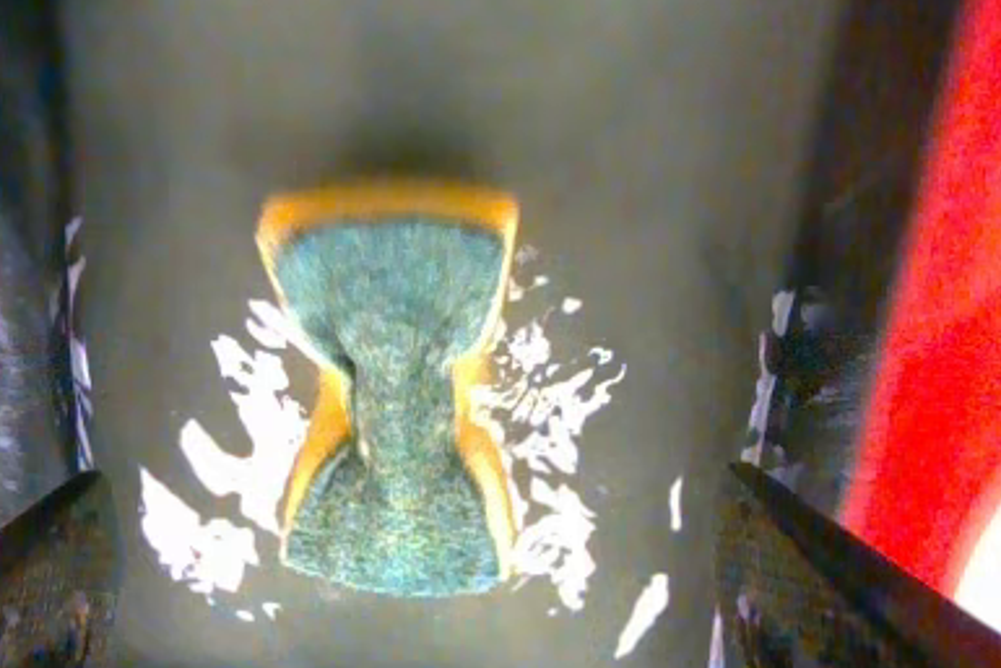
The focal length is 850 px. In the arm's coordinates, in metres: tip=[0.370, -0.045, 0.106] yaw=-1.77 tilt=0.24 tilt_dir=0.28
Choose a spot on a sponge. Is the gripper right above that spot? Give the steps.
Sponge: at (386, 250)
Where the gripper would land: (463, 277)
Gap right in the image ≈ -0.016 m
Gap up in the image ≈ 0.006 m
Image right, in the arm's axes = (cos(yaw), sin(yaw)) = (cos(-1.77), sin(-1.77)) = (-0.198, -0.980)
Image up, in the arm's axes = (-sin(yaw), cos(yaw)) = (0.980, -0.198)
Move = gap right × image right + gap up × image up = -0.016 × (-0.198, -0.980) + 0.006 × (0.980, -0.198) = (0.009, 0.014) m
Target = tip + move = (0.370, -0.045) + (0.009, 0.014) = (0.379, -0.031) m
Distance to move = √(0.009² + 0.014²) = 0.017 m
Lined up (within 0.02 m)? 0.017 < 0.02, so yes
